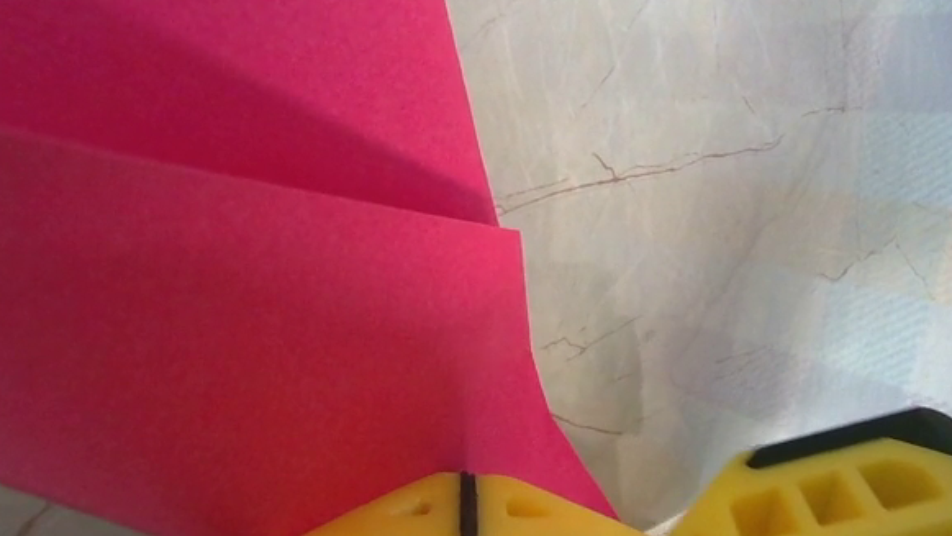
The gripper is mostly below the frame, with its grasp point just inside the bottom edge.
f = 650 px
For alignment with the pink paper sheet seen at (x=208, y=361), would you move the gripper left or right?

left

